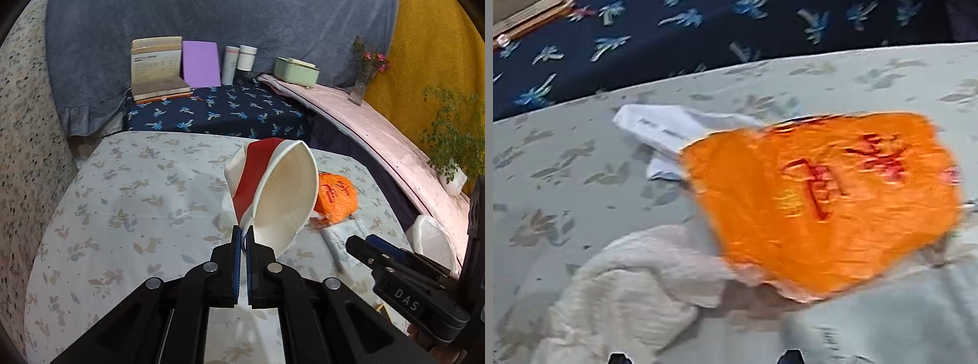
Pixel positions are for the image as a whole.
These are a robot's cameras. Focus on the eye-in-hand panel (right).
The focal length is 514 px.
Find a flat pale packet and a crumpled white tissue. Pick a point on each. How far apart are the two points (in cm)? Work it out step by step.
Flat pale packet: pixel (916, 350), depth ~ 19.3 cm
Crumpled white tissue: pixel (618, 309), depth ~ 21.2 cm
Gap across the image ~ 12.3 cm
Depth gap = 21.2 - 19.3 = 1.9 cm
Total distance = sqrt(gap across the image**2 + depth gap**2) = sqrt(12.3**2 + 1.9**2) = 12.4 cm
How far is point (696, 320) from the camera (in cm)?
23.7
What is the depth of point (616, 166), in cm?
33.4
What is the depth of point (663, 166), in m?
0.306
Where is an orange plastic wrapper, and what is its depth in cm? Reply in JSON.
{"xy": [825, 201], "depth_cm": 22.4}
